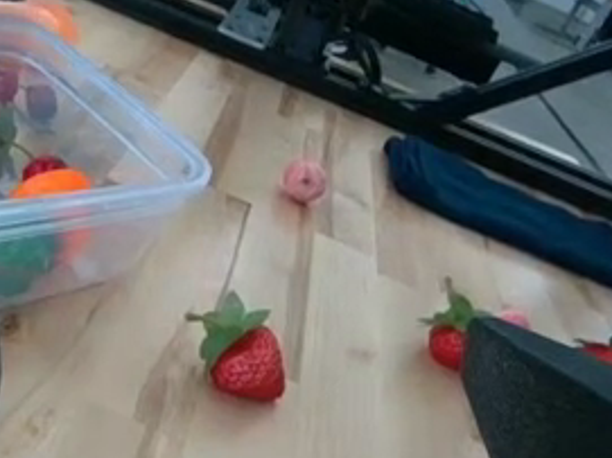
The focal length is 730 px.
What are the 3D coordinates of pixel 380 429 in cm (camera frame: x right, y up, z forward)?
(3.5, -10.1, 38.3)

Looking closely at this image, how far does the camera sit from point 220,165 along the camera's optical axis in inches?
22.25

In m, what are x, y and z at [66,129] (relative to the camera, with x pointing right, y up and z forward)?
(-0.144, 0.060, 0.422)

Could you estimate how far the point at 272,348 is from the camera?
0.347 m

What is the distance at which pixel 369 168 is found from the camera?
705 mm

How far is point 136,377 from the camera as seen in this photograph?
1.083 ft

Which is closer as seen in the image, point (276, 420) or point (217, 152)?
point (276, 420)

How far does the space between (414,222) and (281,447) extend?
0.332 meters

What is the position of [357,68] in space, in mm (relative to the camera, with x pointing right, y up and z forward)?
(54, 181, 846)

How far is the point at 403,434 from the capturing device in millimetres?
388

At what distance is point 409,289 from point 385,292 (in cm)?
2.5

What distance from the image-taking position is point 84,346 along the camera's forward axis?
0.331 meters

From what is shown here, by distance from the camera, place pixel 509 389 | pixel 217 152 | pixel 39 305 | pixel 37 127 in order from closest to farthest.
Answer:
1. pixel 509 389
2. pixel 39 305
3. pixel 37 127
4. pixel 217 152

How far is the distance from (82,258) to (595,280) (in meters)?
0.512

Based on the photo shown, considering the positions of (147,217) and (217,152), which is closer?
(147,217)

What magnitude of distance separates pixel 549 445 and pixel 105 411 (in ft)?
0.805

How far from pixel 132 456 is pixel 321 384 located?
4.96 inches

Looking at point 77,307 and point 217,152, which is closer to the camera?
point 77,307

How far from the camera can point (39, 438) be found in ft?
0.908

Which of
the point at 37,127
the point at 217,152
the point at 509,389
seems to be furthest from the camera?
the point at 217,152

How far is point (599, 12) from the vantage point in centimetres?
386.3

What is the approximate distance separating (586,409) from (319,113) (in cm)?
71.2

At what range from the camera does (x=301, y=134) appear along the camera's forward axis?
2.314ft
